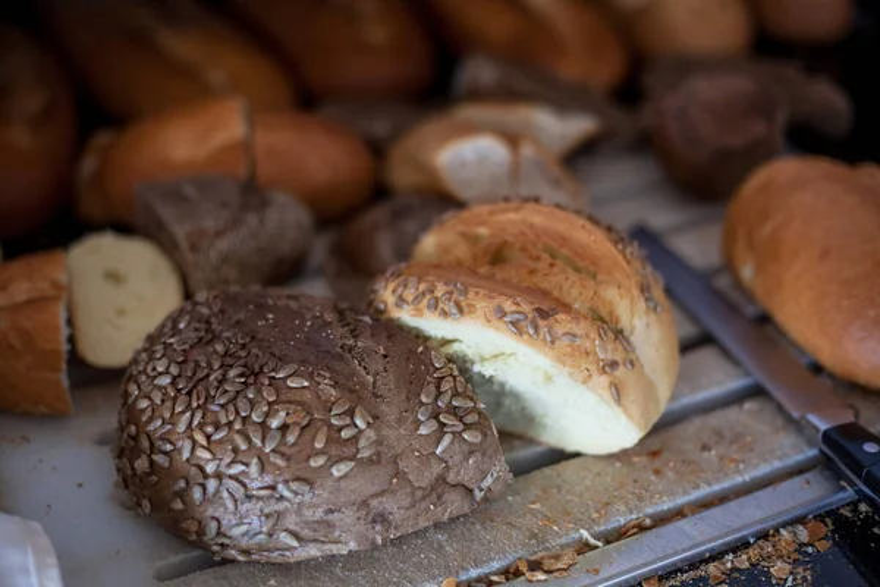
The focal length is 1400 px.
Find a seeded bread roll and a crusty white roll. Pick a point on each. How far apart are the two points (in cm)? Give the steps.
Seeded bread roll: pixel (298, 430), depth: about 52.3 cm
Crusty white roll: pixel (544, 323), depth: about 54.9 cm
Offset across the image: about 10.2 cm
Depth offset = 54.9 - 52.3 = 2.6 cm
Straight-line distance = sqrt(offset across the image^2 + depth offset^2) = sqrt(10.2^2 + 2.6^2) = 10.5 cm
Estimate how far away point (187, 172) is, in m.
0.69
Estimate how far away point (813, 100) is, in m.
0.79
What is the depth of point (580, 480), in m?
0.58
